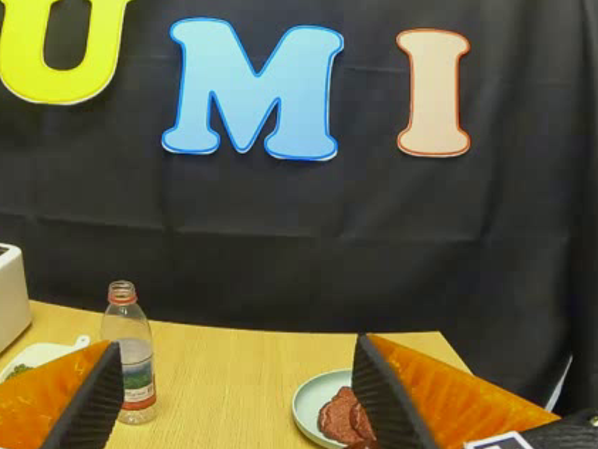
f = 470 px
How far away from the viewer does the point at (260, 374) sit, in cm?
approx. 67.2 centimetres

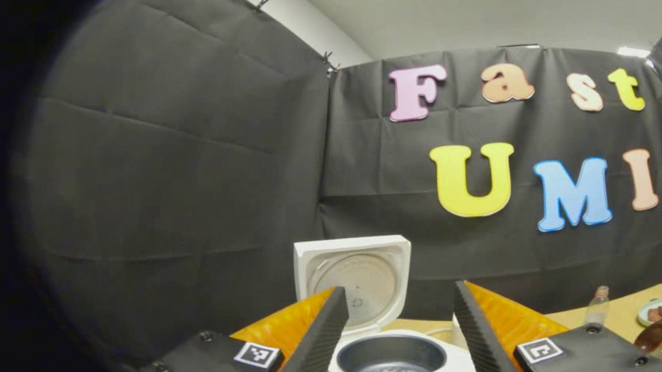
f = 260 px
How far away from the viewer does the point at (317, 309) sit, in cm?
approx. 12.5 centimetres

